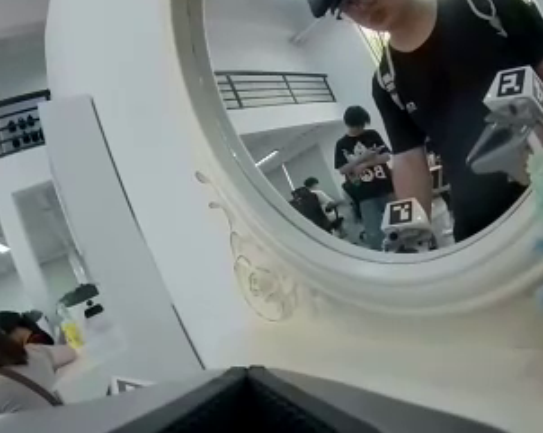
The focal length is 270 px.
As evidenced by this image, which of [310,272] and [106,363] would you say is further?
[106,363]

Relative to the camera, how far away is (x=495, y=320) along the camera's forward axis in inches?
8.30

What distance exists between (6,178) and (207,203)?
3432 millimetres

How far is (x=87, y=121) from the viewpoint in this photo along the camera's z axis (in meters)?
1.087

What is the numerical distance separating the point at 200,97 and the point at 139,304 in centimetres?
98.9

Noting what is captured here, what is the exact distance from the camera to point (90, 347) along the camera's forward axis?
1143 millimetres

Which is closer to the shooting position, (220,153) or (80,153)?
(220,153)

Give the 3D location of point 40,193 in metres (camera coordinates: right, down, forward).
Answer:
(-2.821, -0.328, 2.676)

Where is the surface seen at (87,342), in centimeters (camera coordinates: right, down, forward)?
(-102.4, 69.9, 122.7)

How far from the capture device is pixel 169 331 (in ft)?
3.700

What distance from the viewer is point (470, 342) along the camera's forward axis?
235 millimetres

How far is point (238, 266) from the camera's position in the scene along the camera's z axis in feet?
1.643

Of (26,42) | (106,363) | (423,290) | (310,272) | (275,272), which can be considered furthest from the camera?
(26,42)

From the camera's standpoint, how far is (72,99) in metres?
1.059

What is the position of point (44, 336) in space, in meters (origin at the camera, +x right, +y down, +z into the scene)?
(-1.442, 0.758, 1.294)

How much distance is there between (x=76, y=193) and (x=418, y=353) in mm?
1277

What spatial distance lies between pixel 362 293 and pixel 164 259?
0.860 meters

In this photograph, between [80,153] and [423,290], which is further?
[80,153]

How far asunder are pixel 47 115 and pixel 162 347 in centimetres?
120.6

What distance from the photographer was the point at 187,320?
1.068 meters

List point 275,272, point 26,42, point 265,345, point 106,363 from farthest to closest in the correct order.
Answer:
1. point 26,42
2. point 106,363
3. point 265,345
4. point 275,272

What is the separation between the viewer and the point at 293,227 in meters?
0.393

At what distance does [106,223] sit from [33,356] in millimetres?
645
